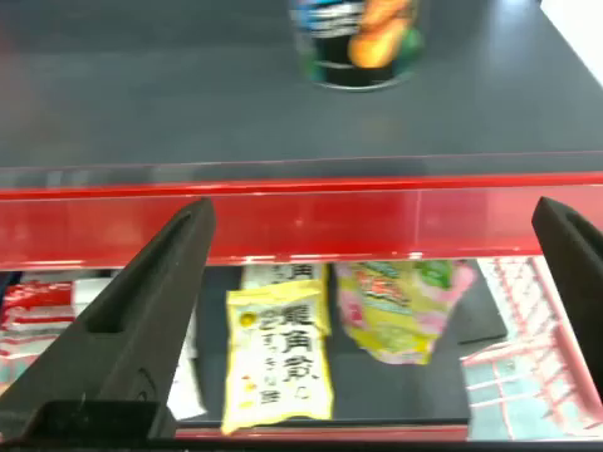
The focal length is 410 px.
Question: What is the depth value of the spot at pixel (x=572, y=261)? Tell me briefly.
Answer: It's 9.4 cm away.

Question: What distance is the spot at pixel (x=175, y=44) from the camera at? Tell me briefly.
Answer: Roughly 26.7 cm from the viewpoint.

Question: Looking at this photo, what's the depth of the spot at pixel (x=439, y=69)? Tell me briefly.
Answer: Maybe 22.6 cm.

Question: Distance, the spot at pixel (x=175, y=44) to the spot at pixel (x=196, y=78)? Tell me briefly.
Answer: Straight line: 5.2 cm.

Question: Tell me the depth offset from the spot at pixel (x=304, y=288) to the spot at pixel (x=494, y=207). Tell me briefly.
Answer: Close to -26.8 cm.

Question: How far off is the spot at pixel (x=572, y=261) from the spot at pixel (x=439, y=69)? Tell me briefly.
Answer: About 16.6 cm.

